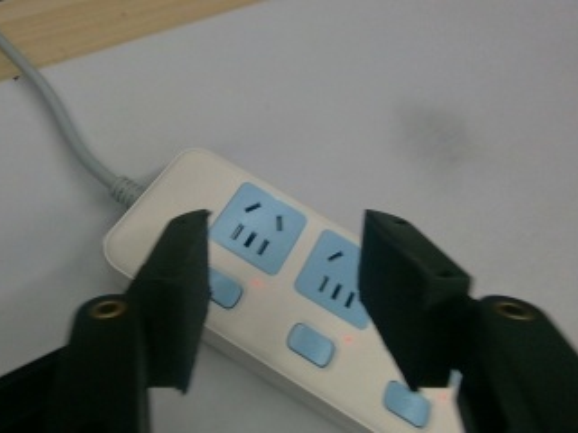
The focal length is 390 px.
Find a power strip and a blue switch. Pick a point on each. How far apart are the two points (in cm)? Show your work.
Power strip: at (289, 325), depth ~ 15.4 cm
Blue switch: at (311, 345), depth ~ 15.2 cm
Difference across the image ~ 1.1 cm
Depth difference = 15.4 - 15.2 = 0.2 cm
Total distance = sqrt(difference across the image**2 + depth difference**2) = sqrt(1.1**2 + 0.2**2) = 1.1 cm
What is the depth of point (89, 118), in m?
0.22
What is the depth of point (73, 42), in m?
0.25
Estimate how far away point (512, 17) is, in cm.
34.2
